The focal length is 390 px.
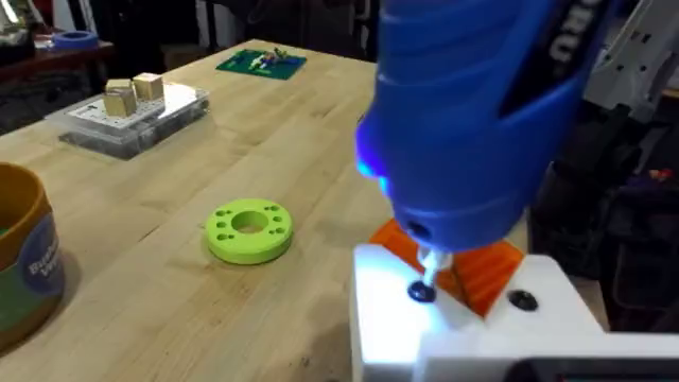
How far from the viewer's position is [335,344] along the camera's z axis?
316 millimetres

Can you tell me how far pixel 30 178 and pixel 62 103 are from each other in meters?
2.42

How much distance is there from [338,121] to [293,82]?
20.2 centimetres

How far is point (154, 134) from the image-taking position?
546 millimetres

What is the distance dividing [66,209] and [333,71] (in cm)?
62.6

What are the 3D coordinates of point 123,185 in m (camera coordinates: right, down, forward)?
(-0.257, -0.012, 0.467)

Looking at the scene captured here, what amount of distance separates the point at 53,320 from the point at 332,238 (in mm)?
256

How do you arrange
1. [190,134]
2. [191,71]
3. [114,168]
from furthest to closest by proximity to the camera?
[191,71]
[190,134]
[114,168]

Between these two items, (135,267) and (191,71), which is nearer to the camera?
(135,267)

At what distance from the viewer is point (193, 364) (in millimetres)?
292

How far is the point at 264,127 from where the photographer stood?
0.62m

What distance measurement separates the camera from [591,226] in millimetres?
421

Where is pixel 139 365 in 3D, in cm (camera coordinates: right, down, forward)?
(-14.7, 12.7, 28.8)

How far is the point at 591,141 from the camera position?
37.7cm

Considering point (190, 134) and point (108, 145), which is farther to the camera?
point (190, 134)

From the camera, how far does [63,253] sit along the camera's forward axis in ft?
1.22

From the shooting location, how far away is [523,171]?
0.256 feet
